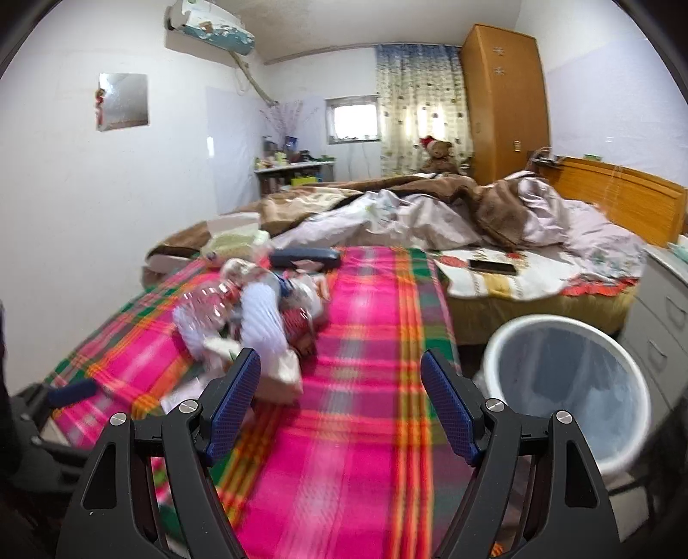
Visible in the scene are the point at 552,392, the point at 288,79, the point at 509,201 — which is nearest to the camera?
the point at 552,392

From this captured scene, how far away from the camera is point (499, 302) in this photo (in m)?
0.581

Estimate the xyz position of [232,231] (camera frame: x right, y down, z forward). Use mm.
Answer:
(-222, -116, 528)

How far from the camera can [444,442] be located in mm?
171

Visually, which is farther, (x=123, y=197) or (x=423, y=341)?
(x=123, y=197)

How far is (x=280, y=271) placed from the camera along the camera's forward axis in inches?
19.48

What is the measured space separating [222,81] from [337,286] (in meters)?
2.338

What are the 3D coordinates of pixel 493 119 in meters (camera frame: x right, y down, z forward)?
(1.143, -1.217, 1.405)

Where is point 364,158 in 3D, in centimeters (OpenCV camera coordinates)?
(28.4, -131.7, 251.8)

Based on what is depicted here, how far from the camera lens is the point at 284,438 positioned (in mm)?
189

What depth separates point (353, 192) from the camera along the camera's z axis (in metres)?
1.496

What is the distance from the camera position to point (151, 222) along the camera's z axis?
128.7 centimetres

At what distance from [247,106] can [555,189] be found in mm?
2704

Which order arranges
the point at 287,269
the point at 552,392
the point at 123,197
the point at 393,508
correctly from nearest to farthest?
1. the point at 393,508
2. the point at 552,392
3. the point at 287,269
4. the point at 123,197

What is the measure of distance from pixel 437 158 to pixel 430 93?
2.310ft

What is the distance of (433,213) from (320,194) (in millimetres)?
931

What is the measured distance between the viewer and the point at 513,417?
63 mm

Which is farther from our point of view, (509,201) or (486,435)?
(509,201)

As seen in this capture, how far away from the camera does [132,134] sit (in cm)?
99.7

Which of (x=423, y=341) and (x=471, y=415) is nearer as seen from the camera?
(x=471, y=415)

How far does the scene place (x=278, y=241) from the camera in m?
0.697

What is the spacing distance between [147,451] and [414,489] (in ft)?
0.550

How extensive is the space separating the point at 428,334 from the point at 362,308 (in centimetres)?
10.1
